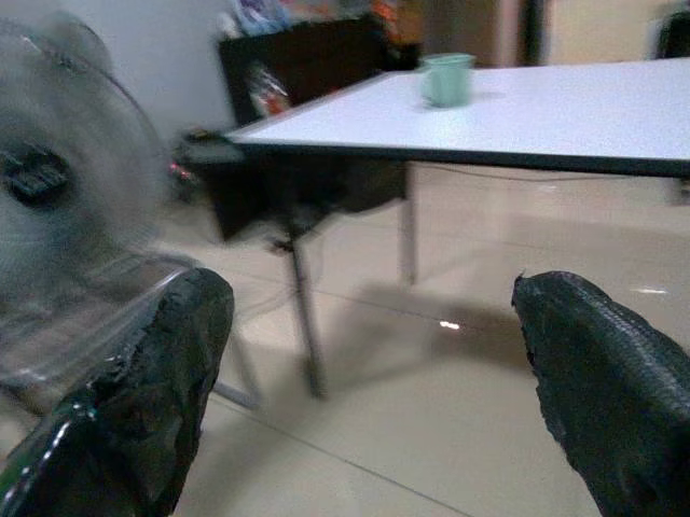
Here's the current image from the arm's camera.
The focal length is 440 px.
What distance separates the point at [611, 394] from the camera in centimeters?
6.7 cm.

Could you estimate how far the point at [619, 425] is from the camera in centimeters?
Roughly 6.6 cm.

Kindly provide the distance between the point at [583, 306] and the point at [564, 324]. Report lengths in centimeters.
approx 0.5 cm

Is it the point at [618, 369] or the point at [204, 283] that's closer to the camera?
The point at [618, 369] is in front.

